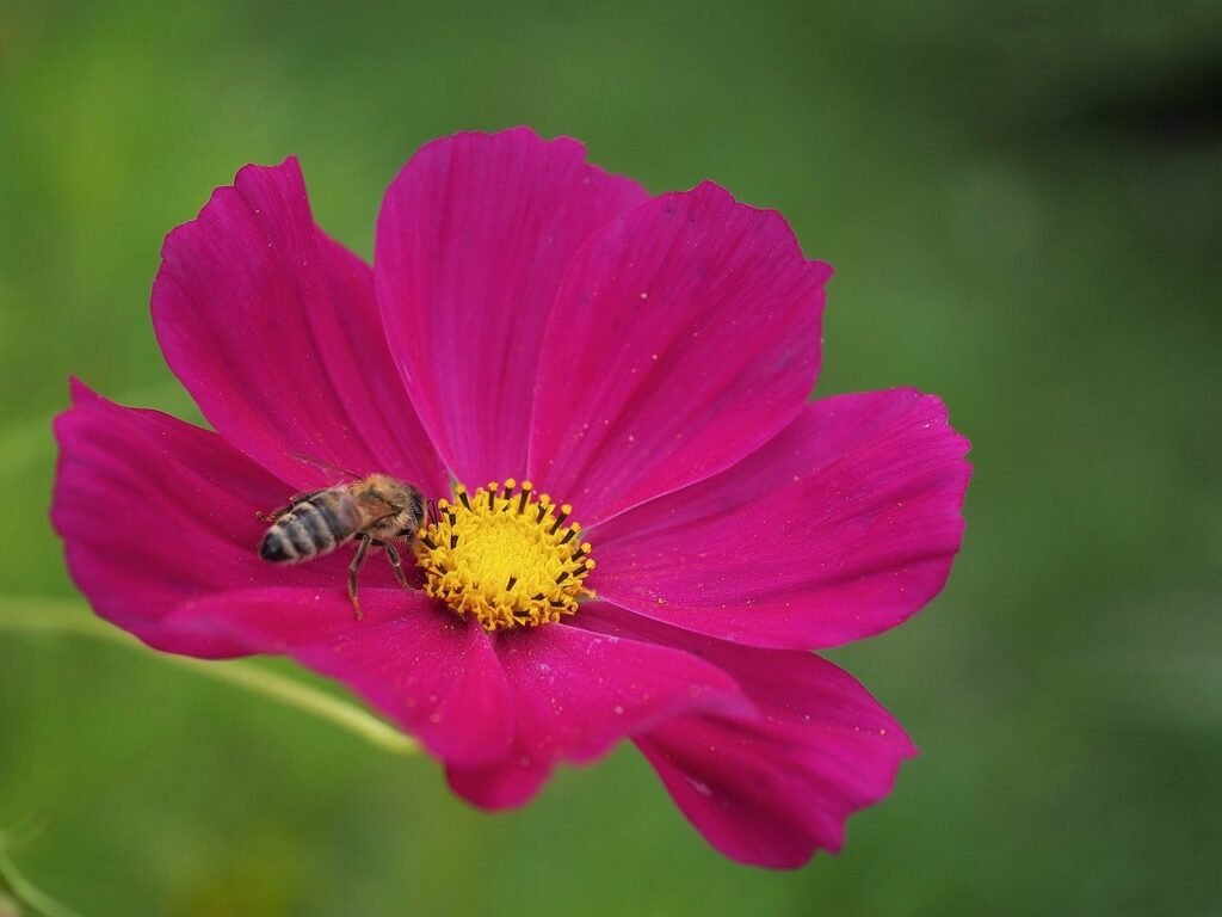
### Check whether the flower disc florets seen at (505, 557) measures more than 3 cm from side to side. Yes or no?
no

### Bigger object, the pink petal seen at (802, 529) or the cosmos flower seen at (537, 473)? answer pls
the cosmos flower

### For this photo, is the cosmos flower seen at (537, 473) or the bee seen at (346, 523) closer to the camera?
the bee

